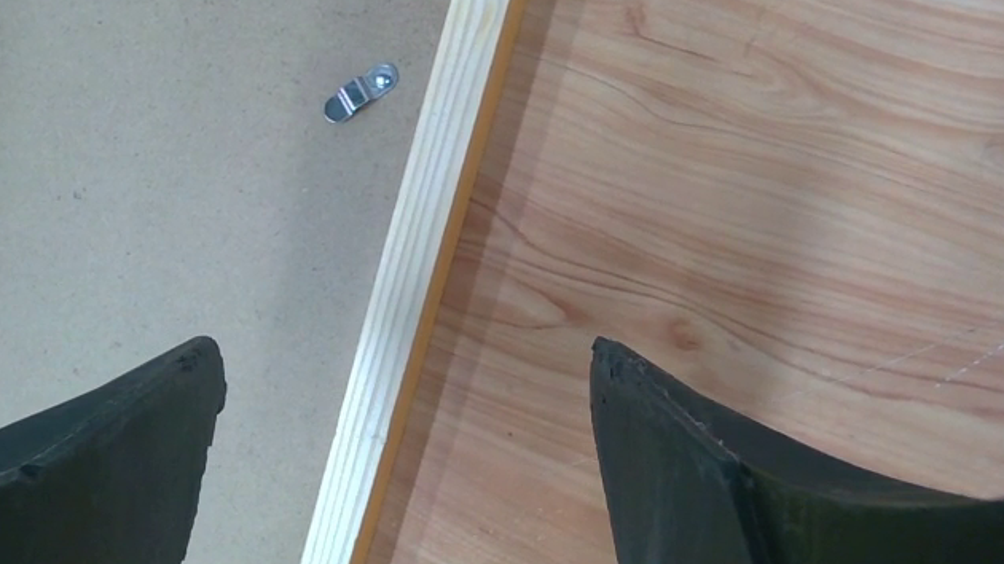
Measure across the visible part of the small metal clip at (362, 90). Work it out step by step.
True size ≈ 2.3 cm
Edge pixels: (325, 116), (395, 68)
Size in the image = √((395 - 325)² + (116 - 68)²) = 85 px
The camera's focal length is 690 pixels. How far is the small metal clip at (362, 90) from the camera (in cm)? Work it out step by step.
Depth = focal length · true size / size in the image = 690 · 2.3 / 85 = 18.7 cm
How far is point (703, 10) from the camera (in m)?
0.171
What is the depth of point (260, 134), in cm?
20.1
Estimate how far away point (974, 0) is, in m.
0.154
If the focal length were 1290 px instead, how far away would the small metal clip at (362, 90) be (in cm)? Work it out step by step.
Depth = focal length · true size / size in the image = 1290 · 2.3 / 85 = 34.9 cm
